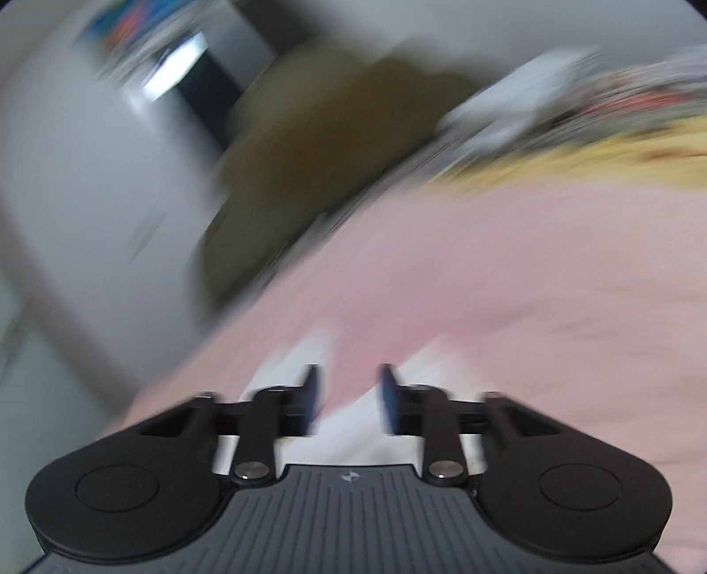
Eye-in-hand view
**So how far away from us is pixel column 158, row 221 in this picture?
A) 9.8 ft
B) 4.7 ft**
B) 4.7 ft

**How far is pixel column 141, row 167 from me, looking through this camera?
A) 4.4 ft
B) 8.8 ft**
A) 4.4 ft

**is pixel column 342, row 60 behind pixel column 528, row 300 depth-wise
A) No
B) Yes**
B) Yes

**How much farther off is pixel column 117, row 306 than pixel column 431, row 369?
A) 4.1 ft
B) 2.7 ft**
A) 4.1 ft

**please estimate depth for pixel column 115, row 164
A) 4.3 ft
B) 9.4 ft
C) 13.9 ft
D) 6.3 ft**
A) 4.3 ft

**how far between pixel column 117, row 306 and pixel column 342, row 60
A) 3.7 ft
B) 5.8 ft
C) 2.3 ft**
B) 5.8 ft

